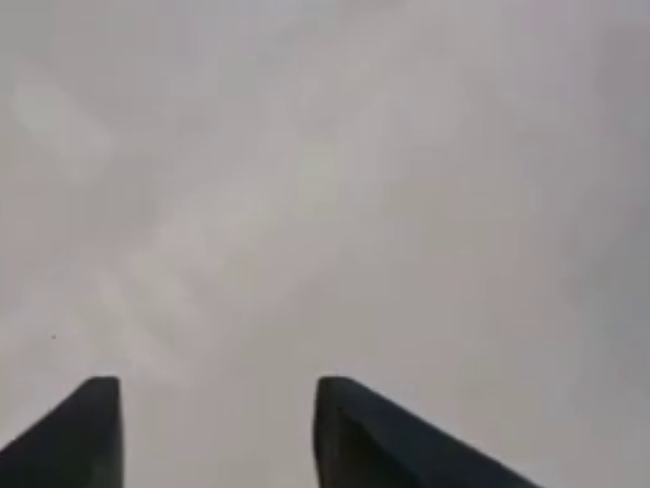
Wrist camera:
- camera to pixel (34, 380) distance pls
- 21.0 centimeters
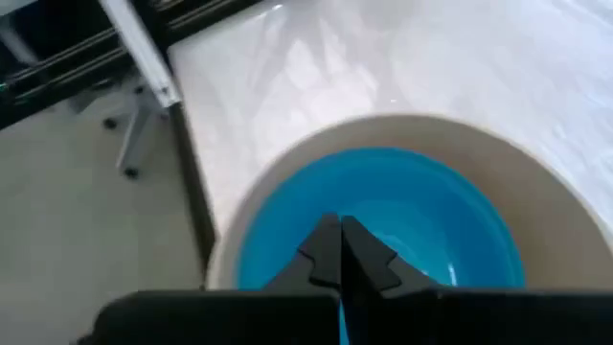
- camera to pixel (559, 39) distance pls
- 27.2 centimeters
